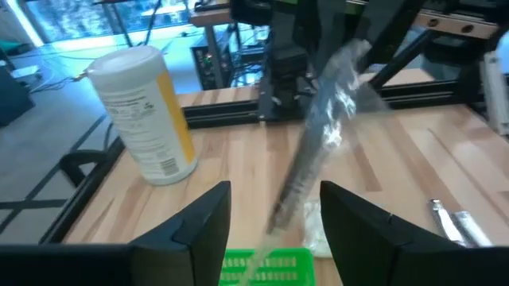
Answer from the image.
In its own frame, the gripper should go toward the green basket seen at (287,269) by 0.024 m to the right and 0.172 m down.
The forward offset of the green basket seen at (287,269) from the gripper's fingertips along the gripper's axis is 0.124 m.
